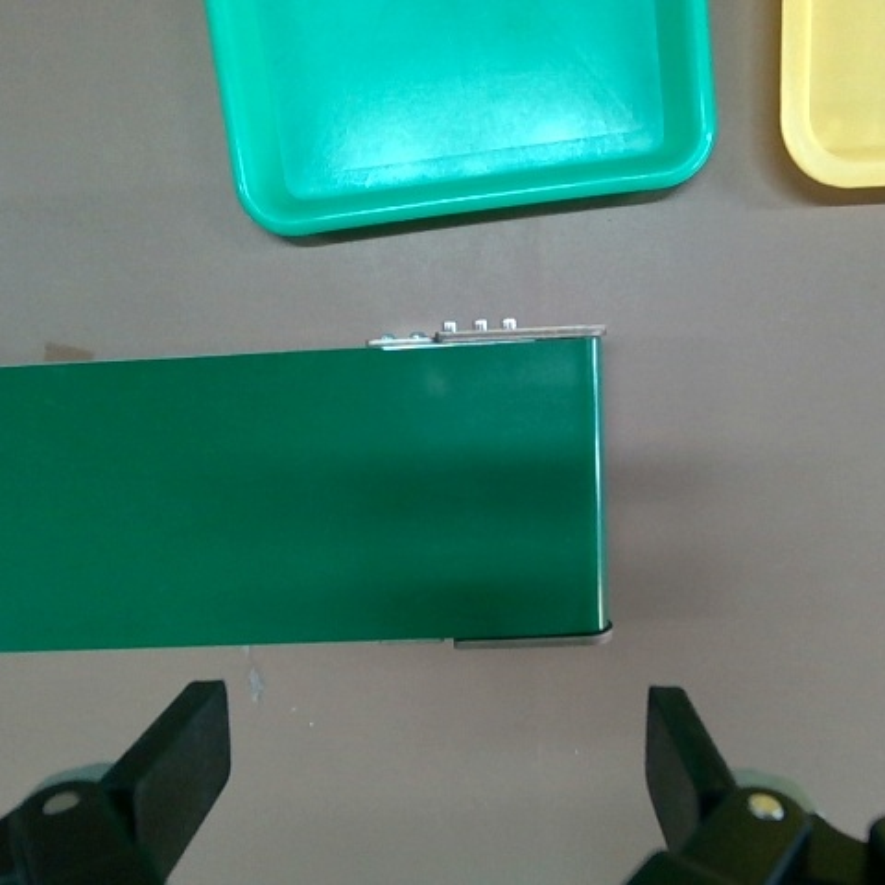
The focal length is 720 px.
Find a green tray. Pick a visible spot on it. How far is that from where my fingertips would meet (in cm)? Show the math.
Where the fingertips would meet: at (444, 705), depth ≈ 16.4 cm
Green tray: at (373, 111), depth ≈ 39.0 cm
Forward = object depth − fingertip depth = 39.0 − 16.4 = 22.6 cm
Right of the fingertips ≈ -5.4 cm
Down from the fingertips ≈ -24.3 cm
Distance = √(forward² + right² + down²) = √(22.6² + (-5.4)² + (-24.3)²) = 33.6 cm
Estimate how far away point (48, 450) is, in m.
0.352
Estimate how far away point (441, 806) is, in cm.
45.8
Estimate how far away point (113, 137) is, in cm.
39.7
